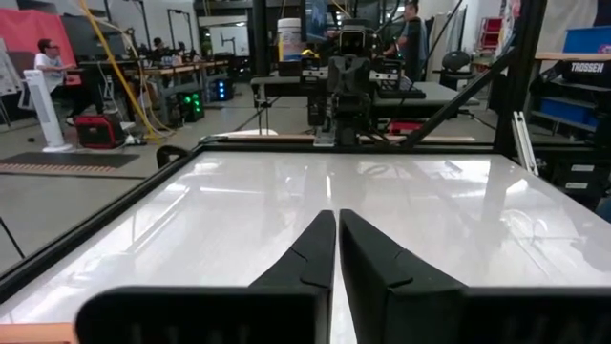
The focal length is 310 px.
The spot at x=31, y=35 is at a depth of 3.9 metres.
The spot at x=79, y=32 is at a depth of 4.0 metres.
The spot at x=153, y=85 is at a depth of 4.6 metres.
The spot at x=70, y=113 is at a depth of 4.2 metres.
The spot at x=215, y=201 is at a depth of 0.5 metres.
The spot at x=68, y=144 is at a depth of 3.8 metres.
